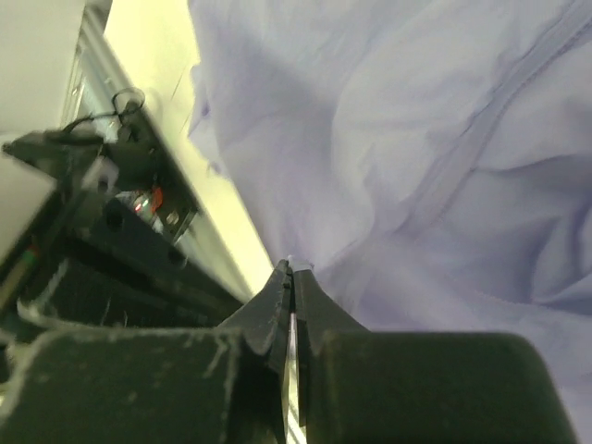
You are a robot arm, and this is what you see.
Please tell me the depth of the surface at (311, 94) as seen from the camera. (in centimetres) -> That's 25.9 cm.
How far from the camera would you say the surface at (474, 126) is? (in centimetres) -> 19.3 cm, roughly.
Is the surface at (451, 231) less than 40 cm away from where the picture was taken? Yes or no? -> yes
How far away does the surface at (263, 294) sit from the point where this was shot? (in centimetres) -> Roughly 10.3 cm.
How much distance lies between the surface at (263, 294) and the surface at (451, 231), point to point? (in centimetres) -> Around 14.8 cm, point to point.
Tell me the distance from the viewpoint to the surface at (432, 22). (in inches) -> The surface at (432, 22) sits about 7.8 in away.
